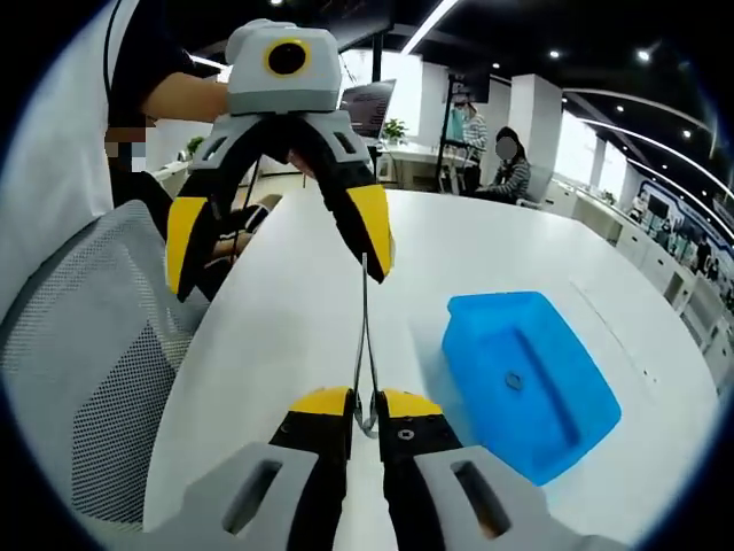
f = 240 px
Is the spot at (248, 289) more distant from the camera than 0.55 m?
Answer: Nope
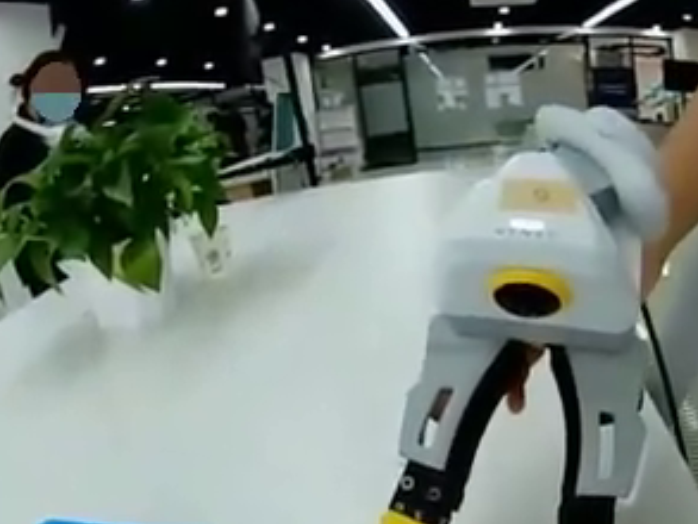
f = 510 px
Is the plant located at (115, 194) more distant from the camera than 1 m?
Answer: Nope
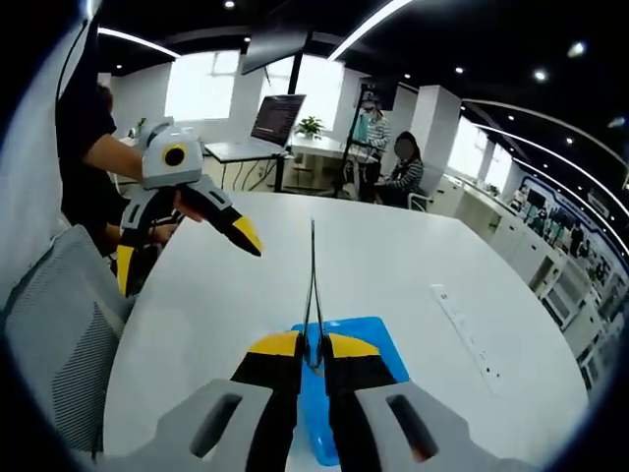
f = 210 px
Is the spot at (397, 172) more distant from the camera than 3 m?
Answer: Nope
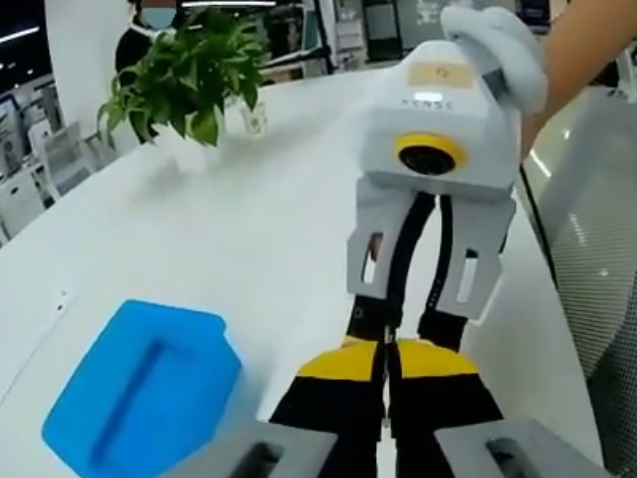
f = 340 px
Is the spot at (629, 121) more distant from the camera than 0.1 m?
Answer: Yep
